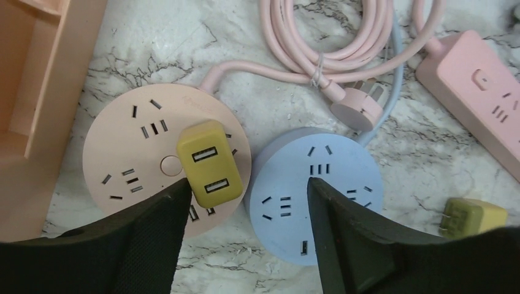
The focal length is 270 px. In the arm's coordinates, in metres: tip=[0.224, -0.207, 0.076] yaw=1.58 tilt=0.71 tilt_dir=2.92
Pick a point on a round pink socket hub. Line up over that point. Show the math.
Round pink socket hub: pixel (129, 152)
Going straight down, the gripper lands at: (241, 168)
Offset right in the picture ≈ -0.072 m
Offset up in the picture ≈ 0.013 m
Picture right, in the arm's axes = (cos(yaw), sin(yaw)) = (cos(1.58), sin(1.58)) = (-0.009, 1.000)
Picture up, in the arm's axes = (-sin(yaw), cos(yaw)) = (-1.000, -0.009)
Move = offset right * picture right + offset up * picture up = -0.072 * (-0.009, 1.000) + 0.013 * (-1.000, -0.009) = (-0.012, -0.072) m
Target = tip + move = (0.224, -0.207) + (-0.012, -0.072) = (0.212, -0.279) m
Length of the move = sqrt((-0.012)^2 + (-0.072)^2) = 0.073 m
Already lined up (within 0.02 m)? 0.073 >= 0.02, so no
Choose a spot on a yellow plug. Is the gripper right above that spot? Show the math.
Yellow plug: pixel (208, 165)
Going straight down, the gripper lands at: (241, 168)
Offset right in the picture ≈ -0.022 m
Offset up in the picture ≈ 0.013 m
Picture right, in the arm's axes = (cos(yaw), sin(yaw)) = (cos(1.58), sin(1.58)) = (-0.009, 1.000)
Picture up, in the arm's axes = (-sin(yaw), cos(yaw)) = (-1.000, -0.009)
Move = offset right * picture right + offset up * picture up = -0.022 * (-0.009, 1.000) + 0.013 * (-1.000, -0.009) = (-0.013, -0.022) m
Target = tip + move = (0.224, -0.207) + (-0.013, -0.022) = (0.211, -0.229) m
Length of the move = sqrt((-0.013)^2 + (-0.022)^2) = 0.026 m
Lined up (within 0.02 m)? 0.026 >= 0.02, so no
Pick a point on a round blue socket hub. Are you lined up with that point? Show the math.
Round blue socket hub: pixel (291, 184)
Going straight down, the gripper lands at: (241, 168)
Offset right in the picture ≈ 0.036 m
Offset up in the picture ≈ -0.014 m
Picture right, in the arm's axes = (cos(yaw), sin(yaw)) = (cos(1.58), sin(1.58)) = (-0.009, 1.000)
Picture up, in the arm's axes = (-sin(yaw), cos(yaw)) = (-1.000, -0.009)
Move = offset right * picture right + offset up * picture up = 0.036 * (-0.009, 1.000) + (-0.014) * (-1.000, -0.009) = (0.014, 0.036) m
Target = tip + move = (0.224, -0.207) + (0.014, 0.036) = (0.238, -0.171) m
Length of the move = sqrt(0.014^2 + 0.036^2) = 0.039 m
Lined up (within 0.02 m)? 0.039 >= 0.02, so no
